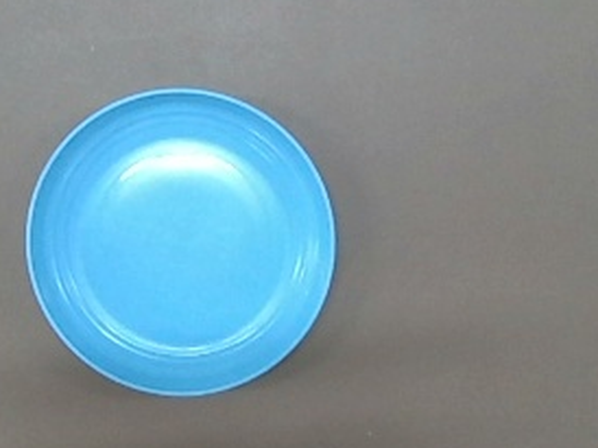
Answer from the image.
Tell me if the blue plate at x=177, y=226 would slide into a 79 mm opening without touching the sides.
Nope.
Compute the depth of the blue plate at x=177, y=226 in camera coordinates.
0.556 m.
